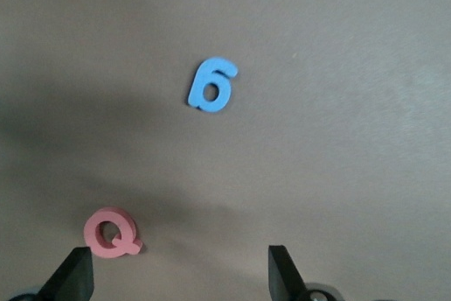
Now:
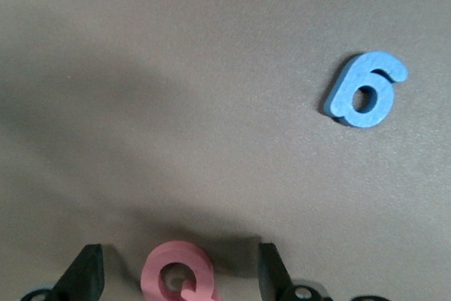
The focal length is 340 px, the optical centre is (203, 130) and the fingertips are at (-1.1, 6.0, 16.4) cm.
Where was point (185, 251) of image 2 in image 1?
[110, 212]
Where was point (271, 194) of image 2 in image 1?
[161, 165]
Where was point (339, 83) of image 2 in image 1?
[192, 83]
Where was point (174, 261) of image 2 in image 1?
[103, 219]
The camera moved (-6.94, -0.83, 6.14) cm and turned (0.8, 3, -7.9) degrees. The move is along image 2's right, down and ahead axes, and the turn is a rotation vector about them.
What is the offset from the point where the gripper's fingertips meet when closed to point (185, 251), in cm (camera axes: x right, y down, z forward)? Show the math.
Same point in image 1: (110, 212)
Lens distortion: small
With the camera's turn undone = (110, 212) rotated by (-0.8, -3, 7.9) degrees = (79, 203)
Shift in x = 79 - 185 = -106 px
Pixels from centre = 79 - 203 = -124 px
Depth = (focal length · move right - pixels from centre · move ahead) / shift = (340 · (-6.94) - (-124) · 6.14) / (-106) = (-2359.6 - (-761.36)) / (-106) = -1598.24 / (-106) = 15.1 cm
Right of the camera = (x - centre x) · depth / focal length = (185 - 203) · 15.1 / 340 = -0.8 cm
Down from the camera = (y - centre y) · depth / focal length = (251 - 130) · 15.1 / 340 = 5.4 cm
Offset = (right, down, depth) - fingertips = (-0.8, 5.4, 15.1) - (-1.1, 6.0, 16.4) = (0.3, -0.6, -1.3) cm
Is that point where the fingertips would close? yes
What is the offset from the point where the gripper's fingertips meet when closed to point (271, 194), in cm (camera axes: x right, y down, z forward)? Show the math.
Same point in image 1: (161, 165)
Lens distortion: small
With the camera's turn undone = (161, 165) rotated by (-0.8, -3, 7.9) degrees = (138, 163)
Shift in x = 138 - 271 = -133 px
Pixels from centre = 138 - 203 = -65 px
Depth = (focal length · move right - pixels from centre · move ahead) / shift = (340 · (-6.94) - (-65) · 6.14) / (-133) = (-2359.6 - (-399.1)) / (-133) = -1960.5 / (-133) = 14.7 cm
Right of the camera = (x - centre x) · depth / focal length = (271 - 203) · 14.7 / 340 = 2.9 cm
Down from the camera = (y - centre y) · depth / focal length = (194 - 130) · 14.7 / 340 = 2.8 cm
Offset = (right, down, depth) - fingertips = (2.9, 2.8, 14.7) - (-1.1, 6.0, 16.4) = (4.0, -3.2, -1.7) cm
Is that point where the fingertips would close? no
